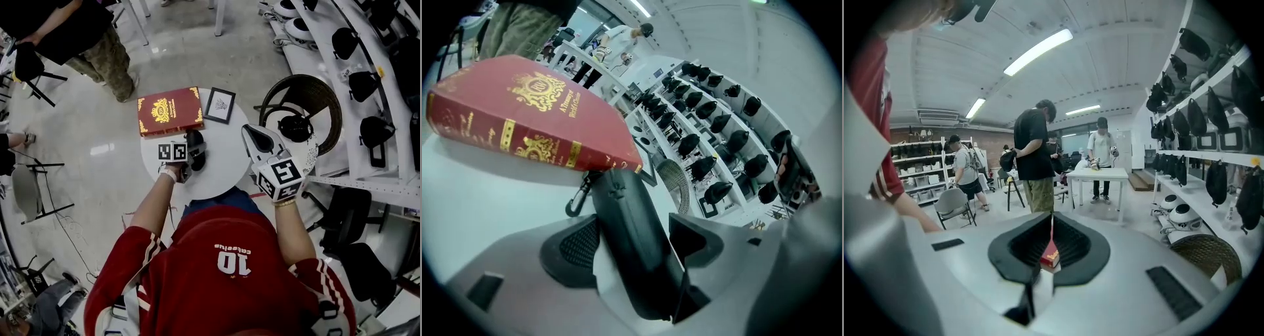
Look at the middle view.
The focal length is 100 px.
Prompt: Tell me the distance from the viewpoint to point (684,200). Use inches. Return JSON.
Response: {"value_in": 31.7}

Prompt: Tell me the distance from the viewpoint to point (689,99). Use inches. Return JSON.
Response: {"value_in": 38.0}

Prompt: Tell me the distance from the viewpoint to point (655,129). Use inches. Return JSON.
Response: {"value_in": 51.4}

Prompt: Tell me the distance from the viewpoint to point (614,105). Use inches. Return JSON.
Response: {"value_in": 97.2}

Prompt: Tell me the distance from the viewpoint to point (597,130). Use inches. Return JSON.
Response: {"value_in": 4.7}

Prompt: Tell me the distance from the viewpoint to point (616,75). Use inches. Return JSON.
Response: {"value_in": 115.2}

